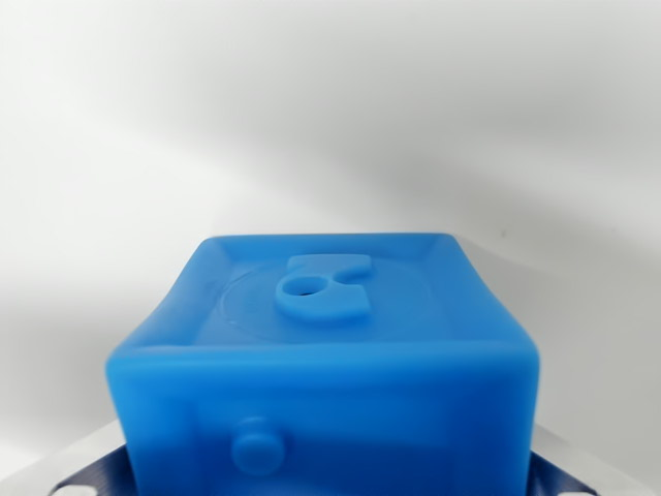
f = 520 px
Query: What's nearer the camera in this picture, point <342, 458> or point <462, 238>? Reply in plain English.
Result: It looks like point <342, 458> is nearer.
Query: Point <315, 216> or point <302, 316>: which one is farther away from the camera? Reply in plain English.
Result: My answer is point <315, 216>.
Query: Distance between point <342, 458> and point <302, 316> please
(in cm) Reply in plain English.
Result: Best guess: 2.1 centimeters.
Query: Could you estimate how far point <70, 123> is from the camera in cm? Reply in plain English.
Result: About 10.2 centimeters from the camera.
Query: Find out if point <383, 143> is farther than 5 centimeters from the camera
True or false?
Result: true
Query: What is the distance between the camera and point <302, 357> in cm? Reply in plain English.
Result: Roughly 6.9 centimeters.
